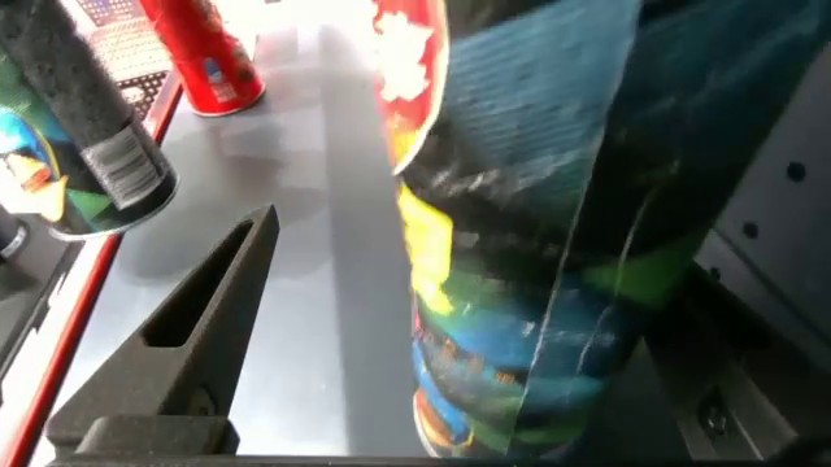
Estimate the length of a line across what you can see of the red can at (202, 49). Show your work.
Physical span ≈ 5.1 cm
Opposite edges: (173, 64), (232, 35)
Span in pixels = sqrt((232 - 173)^2 + (64 - 35)^2) = 66 px
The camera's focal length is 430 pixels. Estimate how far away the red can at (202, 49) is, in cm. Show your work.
Distance from the camera = focal length * physical span / span in pixels = 430 * 5.1 / 66 = 33.2 cm
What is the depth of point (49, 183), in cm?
20.3
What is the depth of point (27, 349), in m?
0.224
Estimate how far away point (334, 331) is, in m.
0.221
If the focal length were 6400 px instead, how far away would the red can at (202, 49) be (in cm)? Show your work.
Distance from the camera = focal length * physical span / span in pixels = 6400 * 5.1 / 66 = 494.5 cm
